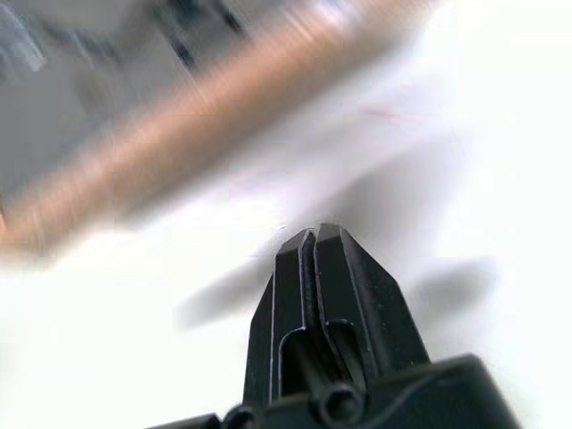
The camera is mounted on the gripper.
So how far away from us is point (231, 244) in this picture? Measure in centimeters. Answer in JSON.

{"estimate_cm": 13.0}

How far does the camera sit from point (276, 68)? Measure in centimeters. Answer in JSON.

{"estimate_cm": 9.4}

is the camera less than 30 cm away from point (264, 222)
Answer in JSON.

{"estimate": true}

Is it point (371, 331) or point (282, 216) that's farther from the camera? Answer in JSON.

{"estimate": "point (282, 216)"}

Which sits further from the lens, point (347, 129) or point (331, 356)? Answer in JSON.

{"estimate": "point (347, 129)"}

